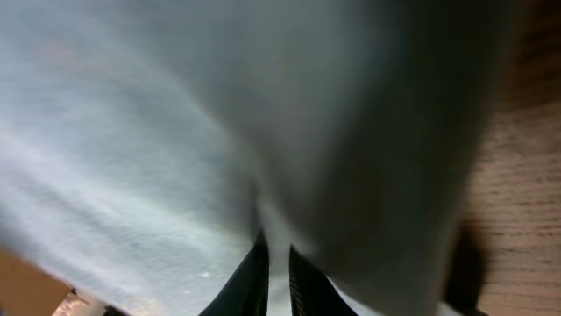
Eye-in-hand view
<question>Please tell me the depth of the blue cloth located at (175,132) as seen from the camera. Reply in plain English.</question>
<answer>Along the camera's viewing axis, the blue cloth located at (175,132) is 3.6 inches out.</answer>
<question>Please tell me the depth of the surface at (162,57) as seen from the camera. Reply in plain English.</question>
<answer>Along the camera's viewing axis, the surface at (162,57) is 2.9 inches out.</answer>
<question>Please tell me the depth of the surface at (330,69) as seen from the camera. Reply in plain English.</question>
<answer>Along the camera's viewing axis, the surface at (330,69) is 2.4 inches out.</answer>
